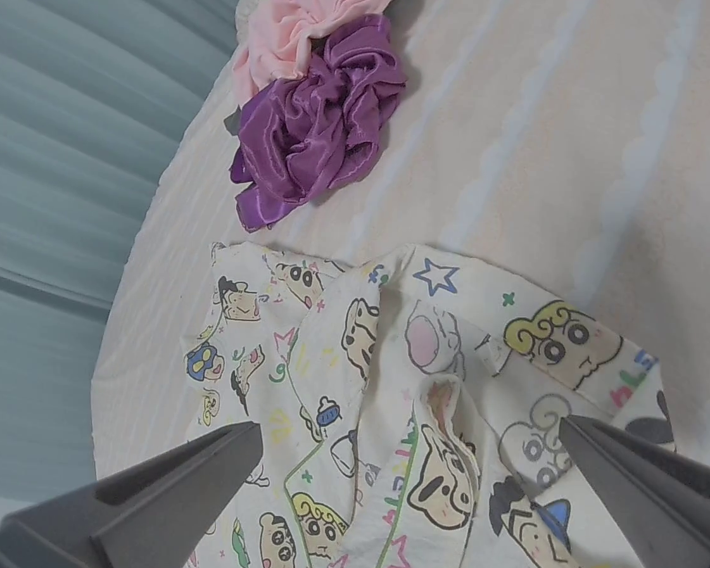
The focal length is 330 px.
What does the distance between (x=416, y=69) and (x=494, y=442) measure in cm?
28.0

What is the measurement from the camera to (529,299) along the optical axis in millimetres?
134

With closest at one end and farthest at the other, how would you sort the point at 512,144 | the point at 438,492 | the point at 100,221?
the point at 438,492
the point at 512,144
the point at 100,221

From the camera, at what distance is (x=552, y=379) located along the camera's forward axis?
0.390 ft

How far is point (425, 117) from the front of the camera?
0.22 m

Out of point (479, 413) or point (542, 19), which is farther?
point (542, 19)

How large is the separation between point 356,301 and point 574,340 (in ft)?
0.38

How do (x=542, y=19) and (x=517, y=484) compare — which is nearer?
(x=517, y=484)

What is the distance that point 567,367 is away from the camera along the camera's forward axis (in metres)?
0.12

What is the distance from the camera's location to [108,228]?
1.25 metres

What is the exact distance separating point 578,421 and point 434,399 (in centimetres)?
7.5

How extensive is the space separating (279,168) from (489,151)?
0.17 m

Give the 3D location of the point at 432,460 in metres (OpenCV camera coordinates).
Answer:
(0.034, 0.083, 0.141)

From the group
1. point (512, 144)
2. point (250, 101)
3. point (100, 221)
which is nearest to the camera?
point (512, 144)

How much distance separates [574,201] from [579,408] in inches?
3.76

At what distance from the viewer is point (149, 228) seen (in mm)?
907

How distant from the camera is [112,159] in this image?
1141mm

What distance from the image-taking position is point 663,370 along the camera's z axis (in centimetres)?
9.2

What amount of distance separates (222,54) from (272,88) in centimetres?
135.2

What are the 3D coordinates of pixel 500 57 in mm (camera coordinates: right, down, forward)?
(98, -160, 185)

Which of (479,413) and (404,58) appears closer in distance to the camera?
(479,413)

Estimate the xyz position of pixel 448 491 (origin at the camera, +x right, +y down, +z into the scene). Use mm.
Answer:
(39, 93, 129)

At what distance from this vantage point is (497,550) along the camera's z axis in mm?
103
